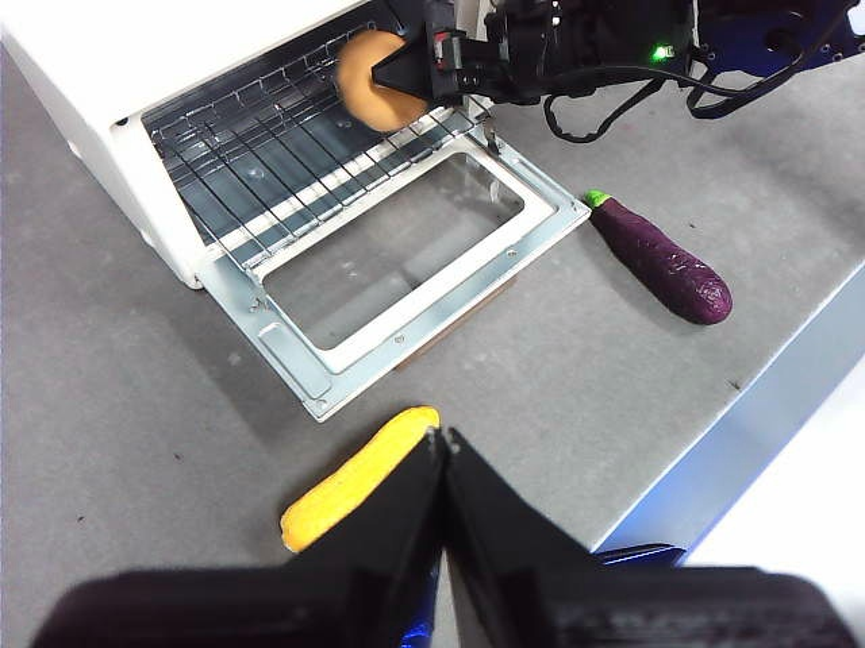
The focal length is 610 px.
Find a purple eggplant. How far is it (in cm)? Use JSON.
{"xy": [677, 277], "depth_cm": 50.8}
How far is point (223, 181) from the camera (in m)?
0.542
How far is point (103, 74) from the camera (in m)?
0.350
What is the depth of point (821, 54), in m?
0.342
